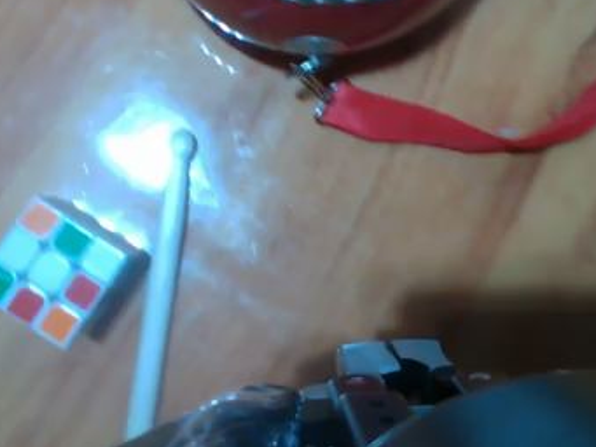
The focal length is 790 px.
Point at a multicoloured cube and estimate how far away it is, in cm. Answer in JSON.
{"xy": [62, 269], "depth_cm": 40.0}
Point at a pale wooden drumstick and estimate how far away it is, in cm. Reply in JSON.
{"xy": [182, 142], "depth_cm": 45.2}
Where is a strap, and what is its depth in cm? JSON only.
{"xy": [373, 116], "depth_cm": 45.0}
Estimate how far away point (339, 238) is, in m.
0.46
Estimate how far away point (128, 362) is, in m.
0.46
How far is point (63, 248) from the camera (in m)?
0.40
